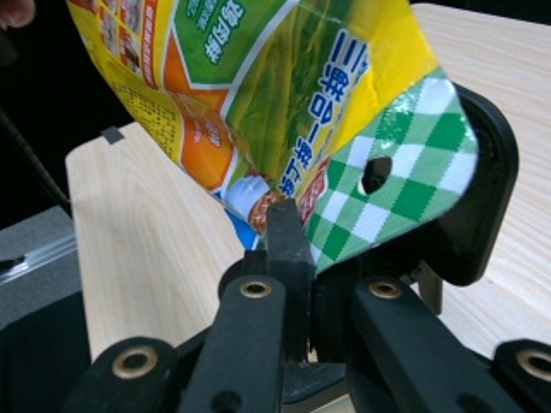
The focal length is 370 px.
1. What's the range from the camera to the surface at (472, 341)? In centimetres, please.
21.4
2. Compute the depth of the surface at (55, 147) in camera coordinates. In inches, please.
46.8
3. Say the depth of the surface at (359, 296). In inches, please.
2.8
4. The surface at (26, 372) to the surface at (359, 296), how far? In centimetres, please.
38.2
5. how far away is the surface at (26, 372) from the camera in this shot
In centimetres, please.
33.3
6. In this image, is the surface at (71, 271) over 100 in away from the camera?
no
